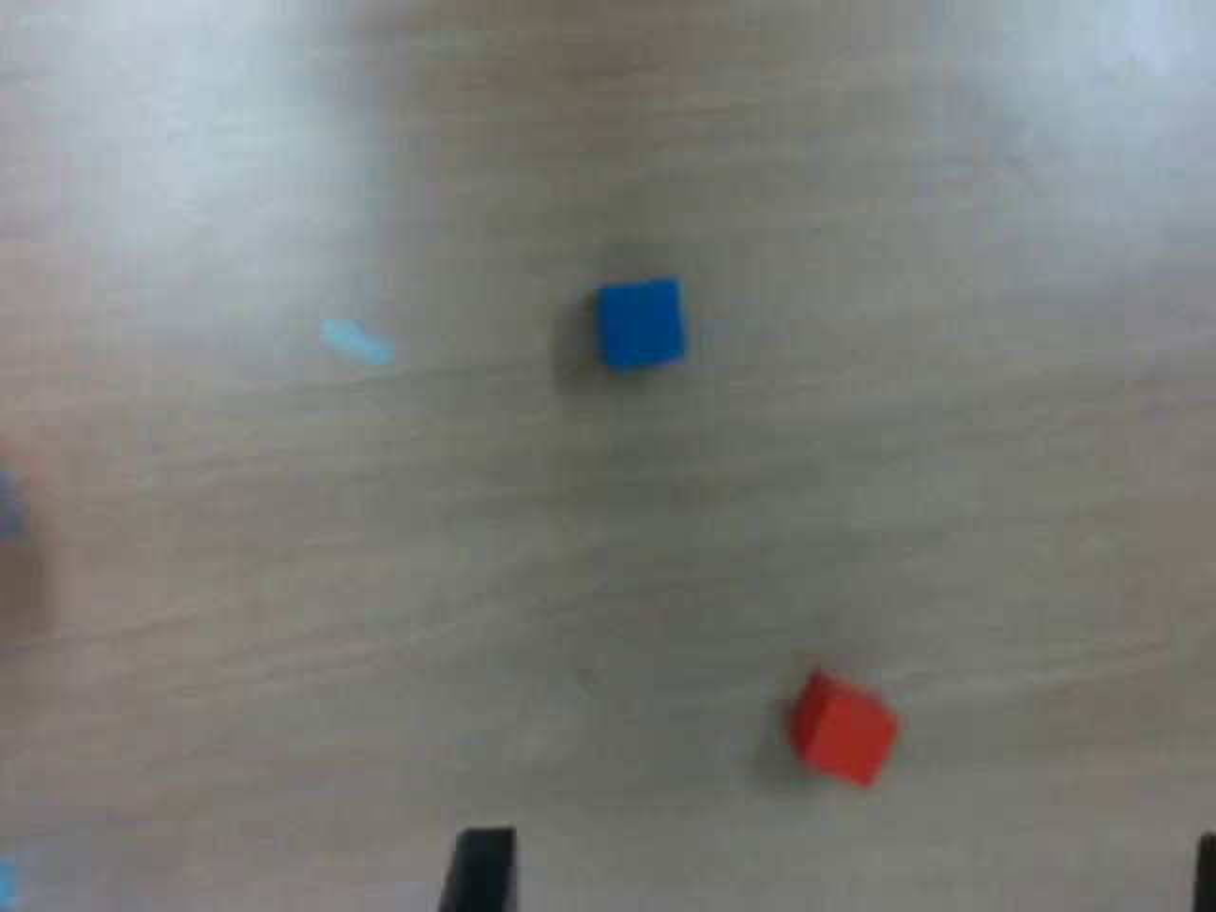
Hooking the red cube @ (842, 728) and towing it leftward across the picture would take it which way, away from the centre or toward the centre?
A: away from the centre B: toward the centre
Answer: B
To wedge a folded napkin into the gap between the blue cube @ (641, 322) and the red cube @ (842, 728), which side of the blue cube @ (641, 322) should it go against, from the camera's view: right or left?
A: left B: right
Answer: B
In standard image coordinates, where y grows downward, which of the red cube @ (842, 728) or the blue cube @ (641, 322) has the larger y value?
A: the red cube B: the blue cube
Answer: A
